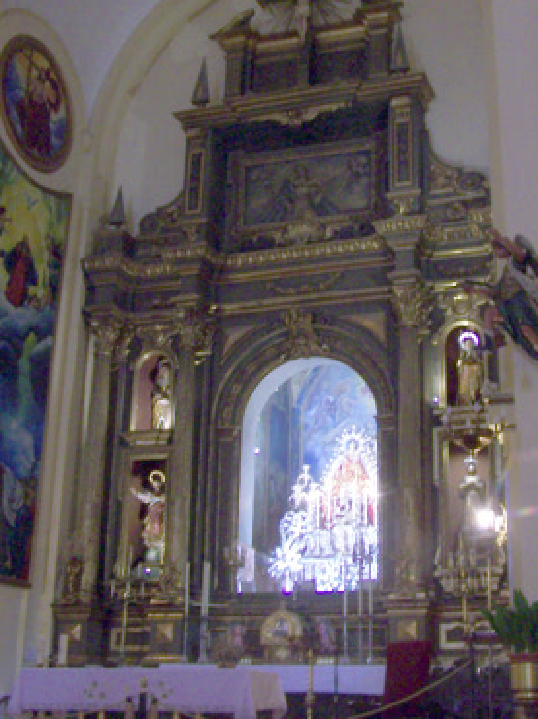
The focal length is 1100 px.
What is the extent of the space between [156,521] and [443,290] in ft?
14.4

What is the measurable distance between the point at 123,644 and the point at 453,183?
21.2ft

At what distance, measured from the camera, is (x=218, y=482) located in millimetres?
13051

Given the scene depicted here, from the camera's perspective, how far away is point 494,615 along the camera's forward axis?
6.01 m

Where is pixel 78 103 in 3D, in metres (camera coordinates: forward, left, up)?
(14.63, 2.51, 3.38)

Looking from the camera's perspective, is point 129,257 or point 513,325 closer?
point 513,325

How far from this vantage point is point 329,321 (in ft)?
43.1

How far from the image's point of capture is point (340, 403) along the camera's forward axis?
14.3 meters

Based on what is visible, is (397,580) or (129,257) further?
(129,257)

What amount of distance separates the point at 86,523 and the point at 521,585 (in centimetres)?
654

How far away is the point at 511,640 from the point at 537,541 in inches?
76.0

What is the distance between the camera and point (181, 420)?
43.2 feet

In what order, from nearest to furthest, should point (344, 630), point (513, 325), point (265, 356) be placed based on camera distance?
point (513, 325), point (344, 630), point (265, 356)

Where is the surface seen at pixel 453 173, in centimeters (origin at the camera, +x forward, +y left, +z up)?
(1300, -221, 223)

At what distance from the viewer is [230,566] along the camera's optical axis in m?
12.6

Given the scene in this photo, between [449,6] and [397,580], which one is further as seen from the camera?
[449,6]

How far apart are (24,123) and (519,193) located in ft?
23.0

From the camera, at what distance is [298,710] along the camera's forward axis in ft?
37.2

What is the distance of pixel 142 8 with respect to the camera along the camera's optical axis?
15.1m

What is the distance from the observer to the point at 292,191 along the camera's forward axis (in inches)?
549

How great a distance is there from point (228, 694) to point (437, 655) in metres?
3.94

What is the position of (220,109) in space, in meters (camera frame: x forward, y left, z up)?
(14.33, 0.63, 3.27)

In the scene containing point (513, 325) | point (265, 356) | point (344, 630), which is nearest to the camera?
point (513, 325)
